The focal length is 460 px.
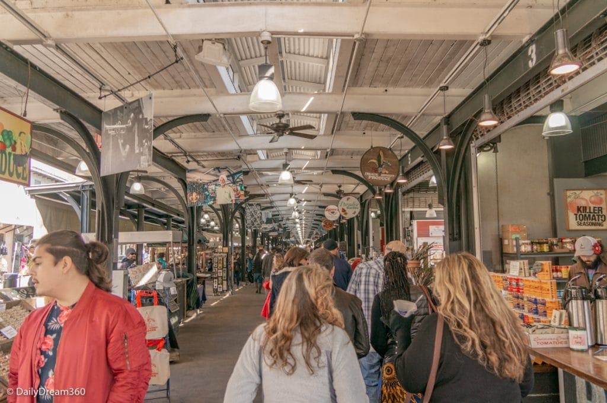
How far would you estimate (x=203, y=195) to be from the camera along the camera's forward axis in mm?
12516

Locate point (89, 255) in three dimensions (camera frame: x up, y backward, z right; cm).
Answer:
(-29, -248, -115)

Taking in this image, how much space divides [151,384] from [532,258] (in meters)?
6.79

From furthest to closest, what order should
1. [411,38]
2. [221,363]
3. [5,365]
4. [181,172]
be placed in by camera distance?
[181,172] > [221,363] > [411,38] > [5,365]

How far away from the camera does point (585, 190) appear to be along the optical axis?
27.1ft

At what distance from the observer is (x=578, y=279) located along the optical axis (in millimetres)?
5730

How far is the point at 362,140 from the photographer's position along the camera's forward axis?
37.2 ft

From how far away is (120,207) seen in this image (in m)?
8.88

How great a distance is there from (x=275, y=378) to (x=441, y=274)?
0.94 m

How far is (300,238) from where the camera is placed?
67188 millimetres

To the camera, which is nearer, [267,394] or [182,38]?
[267,394]

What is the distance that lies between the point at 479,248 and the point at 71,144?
23.9ft

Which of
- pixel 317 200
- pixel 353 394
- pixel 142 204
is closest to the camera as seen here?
pixel 353 394

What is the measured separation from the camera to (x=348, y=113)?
350 inches

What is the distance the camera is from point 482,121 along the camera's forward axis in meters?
5.37

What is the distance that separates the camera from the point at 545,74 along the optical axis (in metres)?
5.44

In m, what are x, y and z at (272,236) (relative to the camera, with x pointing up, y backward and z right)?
(-3.46, -45.91, -3.11)

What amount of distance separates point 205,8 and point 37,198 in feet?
37.7

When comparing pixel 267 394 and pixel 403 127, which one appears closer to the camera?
pixel 267 394

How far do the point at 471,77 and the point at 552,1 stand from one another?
2.47m

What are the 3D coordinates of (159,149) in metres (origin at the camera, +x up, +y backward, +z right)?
(1.29, -11.40, -3.56)

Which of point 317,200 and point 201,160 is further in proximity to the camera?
point 317,200

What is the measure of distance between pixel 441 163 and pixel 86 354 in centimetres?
767
